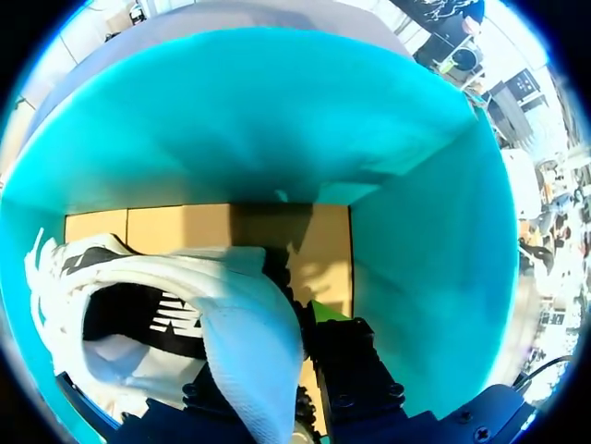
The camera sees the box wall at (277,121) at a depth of 2.3 inches.
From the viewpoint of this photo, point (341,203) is 6.3 inches away.
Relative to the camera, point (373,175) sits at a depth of 4.0 inches.
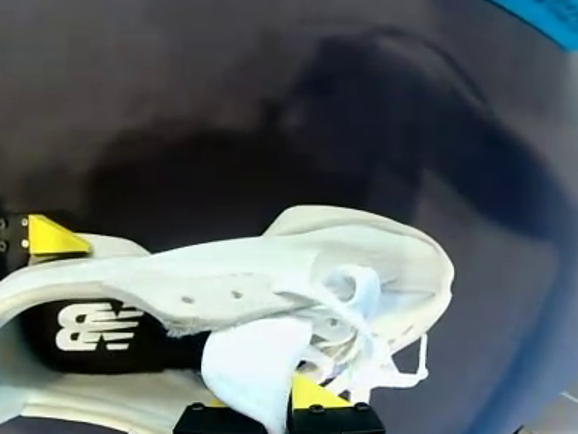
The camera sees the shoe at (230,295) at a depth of 4.0 inches.
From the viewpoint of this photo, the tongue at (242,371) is 3.6 inches away.
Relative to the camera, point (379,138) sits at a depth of 8.9 inches.
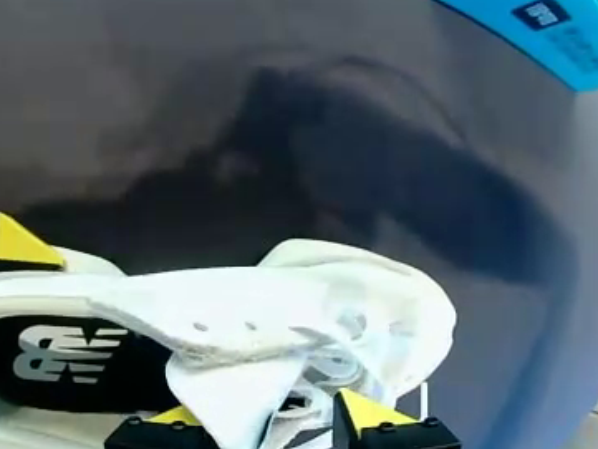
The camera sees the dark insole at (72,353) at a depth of 5.0 inches.
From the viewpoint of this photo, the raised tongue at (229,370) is 3.7 inches away.
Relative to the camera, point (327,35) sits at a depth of 8.9 inches.
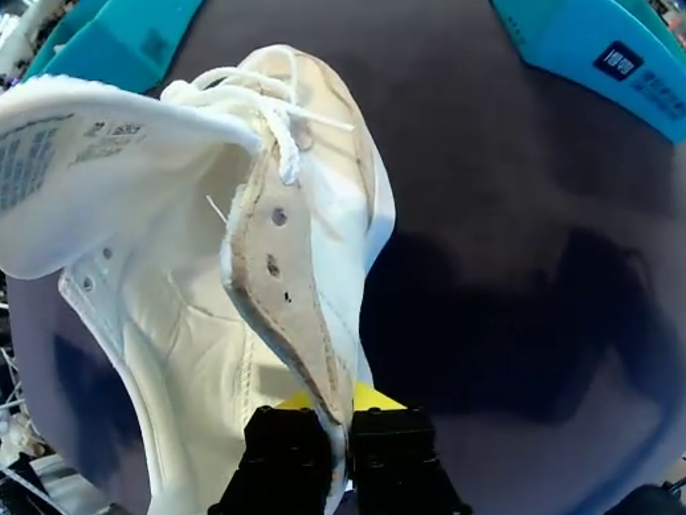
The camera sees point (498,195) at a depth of 7.6 inches.
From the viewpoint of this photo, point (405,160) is 8.0 inches away.
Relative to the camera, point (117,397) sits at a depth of 8.5 inches.
